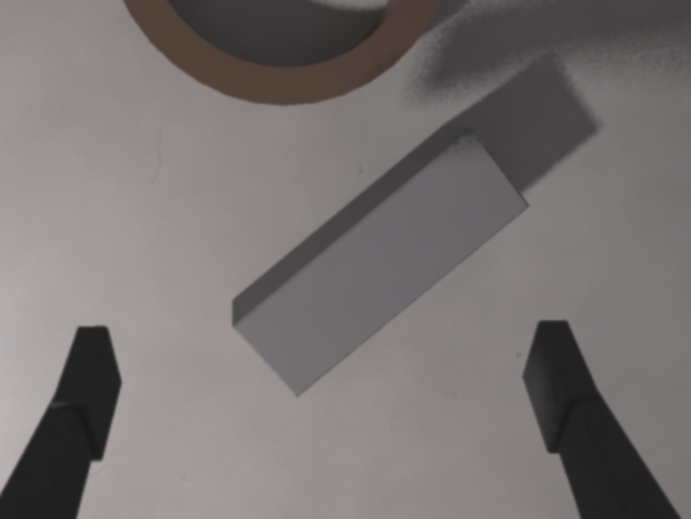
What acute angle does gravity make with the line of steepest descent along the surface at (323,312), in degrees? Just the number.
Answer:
90
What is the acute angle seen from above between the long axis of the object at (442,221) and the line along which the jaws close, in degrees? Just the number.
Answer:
39
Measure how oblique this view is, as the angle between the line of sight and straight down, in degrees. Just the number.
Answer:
16
